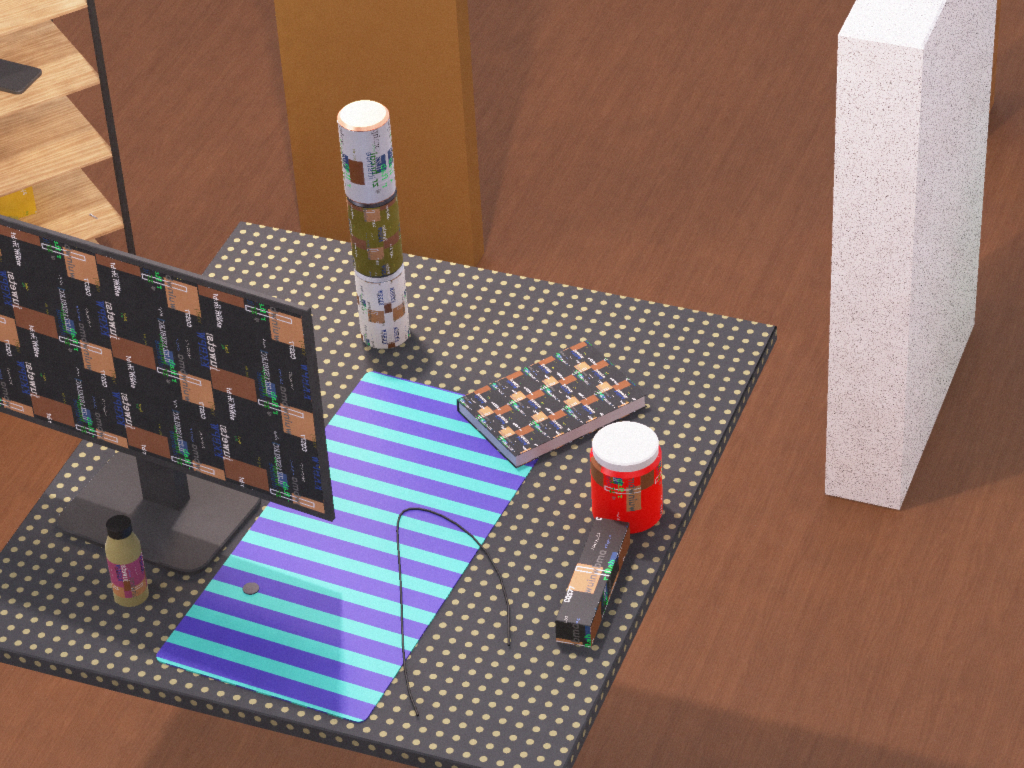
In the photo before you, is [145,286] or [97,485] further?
[97,485]

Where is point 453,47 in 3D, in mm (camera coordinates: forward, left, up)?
(5061, 101, 580)

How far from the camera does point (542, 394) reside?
3.817 metres

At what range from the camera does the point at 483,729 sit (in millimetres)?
3401

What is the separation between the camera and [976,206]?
16.250ft

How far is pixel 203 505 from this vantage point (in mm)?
3704

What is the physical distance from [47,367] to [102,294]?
0.184 meters

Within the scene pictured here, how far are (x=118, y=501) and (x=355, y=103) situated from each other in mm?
588

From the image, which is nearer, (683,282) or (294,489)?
(294,489)

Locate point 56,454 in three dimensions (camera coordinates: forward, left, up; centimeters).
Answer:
(503.3, 78.0, -12.1)

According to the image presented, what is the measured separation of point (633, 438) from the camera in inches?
141.69

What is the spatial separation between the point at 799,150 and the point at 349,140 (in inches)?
80.32

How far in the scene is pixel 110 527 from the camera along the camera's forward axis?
351.9 cm

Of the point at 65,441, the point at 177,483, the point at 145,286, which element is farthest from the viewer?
the point at 65,441

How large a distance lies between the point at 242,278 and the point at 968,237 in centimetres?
143.5

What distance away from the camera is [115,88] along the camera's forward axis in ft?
19.287

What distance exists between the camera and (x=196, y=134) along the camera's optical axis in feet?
18.842
